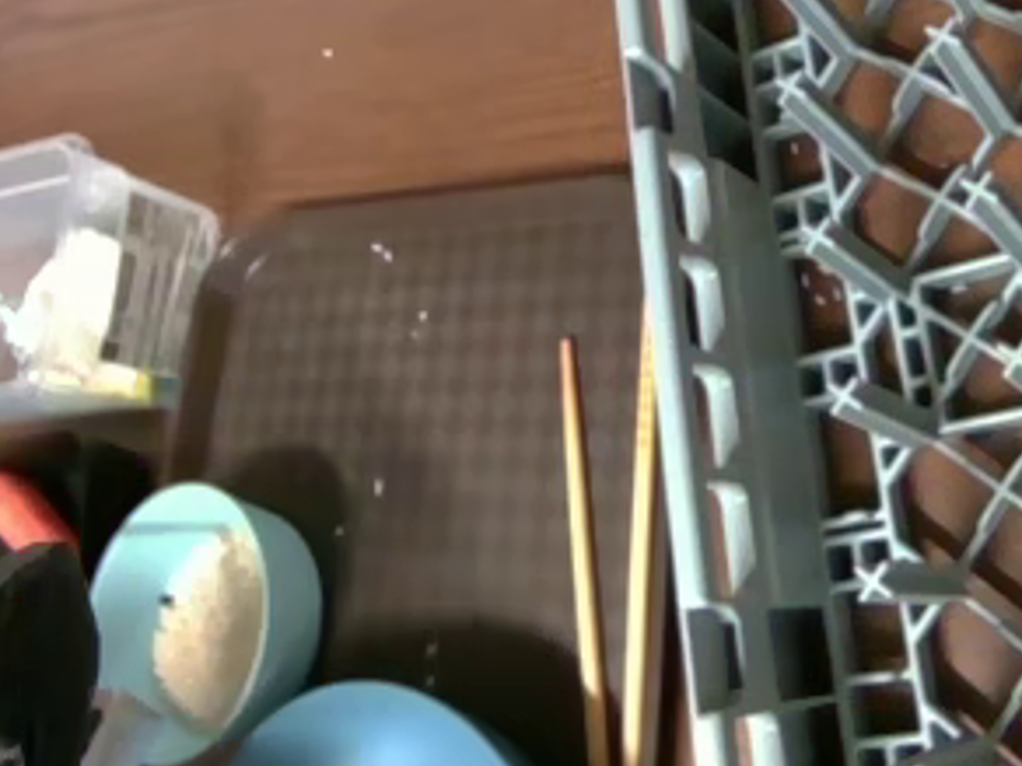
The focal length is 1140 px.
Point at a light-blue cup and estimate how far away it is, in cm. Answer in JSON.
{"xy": [148, 736], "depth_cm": 51.4}
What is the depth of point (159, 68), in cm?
71.8
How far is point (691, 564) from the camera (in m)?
0.339
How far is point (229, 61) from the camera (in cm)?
68.5
